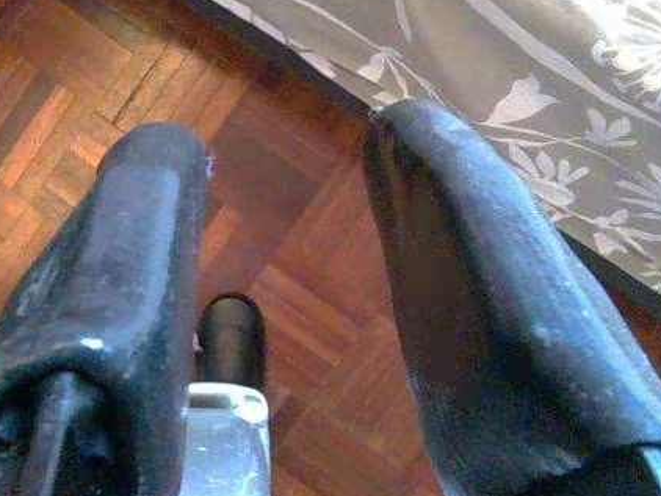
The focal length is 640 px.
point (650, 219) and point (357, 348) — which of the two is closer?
point (650, 219)

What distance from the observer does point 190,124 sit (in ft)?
2.213

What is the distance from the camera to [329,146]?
0.681 metres

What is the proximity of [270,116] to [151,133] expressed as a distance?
0.612 m

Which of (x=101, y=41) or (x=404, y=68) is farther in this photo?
(x=101, y=41)

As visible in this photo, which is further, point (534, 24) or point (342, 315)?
point (342, 315)

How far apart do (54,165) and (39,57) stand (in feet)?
0.399

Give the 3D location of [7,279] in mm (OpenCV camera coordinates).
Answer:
(-364, 36, 670)

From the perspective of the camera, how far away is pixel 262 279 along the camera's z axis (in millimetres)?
693

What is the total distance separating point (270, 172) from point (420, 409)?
2.021 feet

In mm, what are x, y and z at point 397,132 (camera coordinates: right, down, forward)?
(8, -15, 83)

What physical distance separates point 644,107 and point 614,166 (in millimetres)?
68

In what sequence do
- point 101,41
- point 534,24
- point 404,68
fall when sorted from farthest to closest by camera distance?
1. point 101,41
2. point 404,68
3. point 534,24

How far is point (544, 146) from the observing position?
0.405m

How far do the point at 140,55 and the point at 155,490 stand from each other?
67.1 centimetres

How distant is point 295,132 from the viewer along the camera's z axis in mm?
679

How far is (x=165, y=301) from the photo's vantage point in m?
0.061

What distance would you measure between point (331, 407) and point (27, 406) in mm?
667

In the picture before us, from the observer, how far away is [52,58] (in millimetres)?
662

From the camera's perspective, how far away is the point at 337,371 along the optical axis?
27.69 inches

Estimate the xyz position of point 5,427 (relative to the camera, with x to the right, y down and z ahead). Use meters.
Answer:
(-0.033, 0.018, 0.061)

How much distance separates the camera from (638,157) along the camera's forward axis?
0.364 metres

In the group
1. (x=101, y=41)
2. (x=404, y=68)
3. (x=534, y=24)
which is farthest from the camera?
(x=101, y=41)
